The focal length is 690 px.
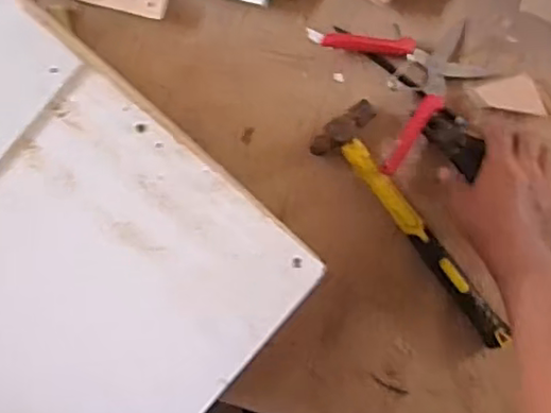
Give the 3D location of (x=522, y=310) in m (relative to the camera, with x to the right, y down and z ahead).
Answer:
(0.193, 0.081, 0.546)

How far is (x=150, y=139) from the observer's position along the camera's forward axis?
42.6 centimetres

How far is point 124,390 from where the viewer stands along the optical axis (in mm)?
447

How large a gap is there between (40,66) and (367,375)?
0.48m

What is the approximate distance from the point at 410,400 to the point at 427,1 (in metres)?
0.42

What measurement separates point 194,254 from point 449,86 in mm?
412

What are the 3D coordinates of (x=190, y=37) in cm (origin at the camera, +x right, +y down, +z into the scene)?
(-8.9, -17.6, 70.7)

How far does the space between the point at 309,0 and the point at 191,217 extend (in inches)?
14.61

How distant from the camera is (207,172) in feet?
1.44

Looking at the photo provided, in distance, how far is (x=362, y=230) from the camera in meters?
0.73

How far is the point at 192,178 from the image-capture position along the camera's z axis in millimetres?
436

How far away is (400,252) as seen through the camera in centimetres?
72.6

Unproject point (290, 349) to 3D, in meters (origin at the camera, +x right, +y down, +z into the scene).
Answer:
(0.015, 0.149, 0.724)

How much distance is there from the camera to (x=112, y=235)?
0.43 metres

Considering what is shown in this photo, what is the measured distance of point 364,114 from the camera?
69.5 cm

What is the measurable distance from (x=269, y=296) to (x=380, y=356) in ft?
1.05

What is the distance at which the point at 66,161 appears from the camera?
1.360 ft
